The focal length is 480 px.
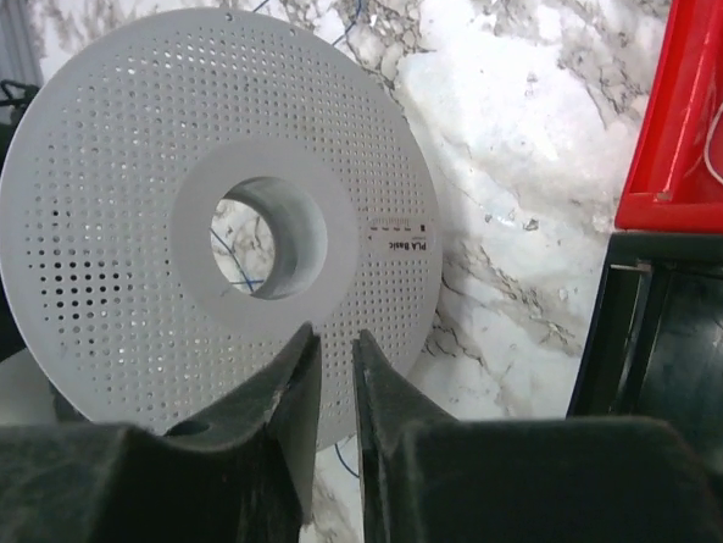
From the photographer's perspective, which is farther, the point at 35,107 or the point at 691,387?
the point at 691,387

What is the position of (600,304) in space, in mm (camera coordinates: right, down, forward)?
(107, 15, 215)

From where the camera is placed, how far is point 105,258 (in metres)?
0.17

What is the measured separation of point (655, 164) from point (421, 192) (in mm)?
107

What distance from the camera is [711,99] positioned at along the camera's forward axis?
0.646ft

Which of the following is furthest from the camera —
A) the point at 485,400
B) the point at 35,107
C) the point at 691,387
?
the point at 485,400

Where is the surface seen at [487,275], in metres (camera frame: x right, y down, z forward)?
(0.073, 0.002, 0.279)

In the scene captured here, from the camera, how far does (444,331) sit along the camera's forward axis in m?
0.29

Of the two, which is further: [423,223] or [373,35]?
[373,35]

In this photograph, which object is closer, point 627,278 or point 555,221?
point 627,278

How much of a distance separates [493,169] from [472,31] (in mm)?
89

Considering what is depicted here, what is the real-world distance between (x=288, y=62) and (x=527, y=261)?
16.2cm

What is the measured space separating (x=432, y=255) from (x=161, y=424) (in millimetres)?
155

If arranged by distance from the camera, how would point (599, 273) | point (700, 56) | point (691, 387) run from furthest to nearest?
point (599, 273) → point (691, 387) → point (700, 56)

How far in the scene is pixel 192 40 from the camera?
7.66 inches

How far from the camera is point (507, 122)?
27.8 centimetres

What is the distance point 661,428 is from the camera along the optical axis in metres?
0.03

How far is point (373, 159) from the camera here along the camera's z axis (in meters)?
0.24

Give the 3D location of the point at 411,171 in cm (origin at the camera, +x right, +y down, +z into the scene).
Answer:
(2.6, -5.3, 25.4)

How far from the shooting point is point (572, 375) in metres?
0.25

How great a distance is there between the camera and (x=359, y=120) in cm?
23.8

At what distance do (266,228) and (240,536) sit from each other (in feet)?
1.08

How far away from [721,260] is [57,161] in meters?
0.23
